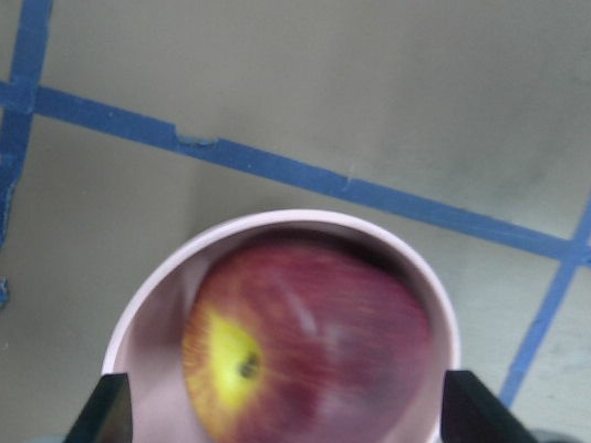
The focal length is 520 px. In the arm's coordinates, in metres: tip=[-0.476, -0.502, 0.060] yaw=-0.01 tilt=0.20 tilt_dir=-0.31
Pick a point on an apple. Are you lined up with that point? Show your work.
Apple: at (306, 342)
Going straight down, the gripper lands at: (271, 363)
Error right in the image ≈ 0.012 m
Error up in the image ≈ 0.008 m
Image right, in the arm's axes = (cos(yaw), sin(yaw)) = (cos(-0.01), sin(-0.01)) = (1.000, -0.010)
Image up, in the arm's axes = (-sin(yaw), cos(yaw)) = (0.010, 1.000)
Move = error right × image right + error up × image up = 0.012 × (1.000, -0.010) + 0.008 × (0.010, 1.000) = (0.012, 0.008) m
New position = tip + move = (-0.476, -0.502) + (0.012, 0.008) = (-0.464, -0.494) m
Distance to move = √(0.012² + 0.008²) = 0.014 m
Lined up (within 0.02 m)? 0.014 < 0.02, so yes
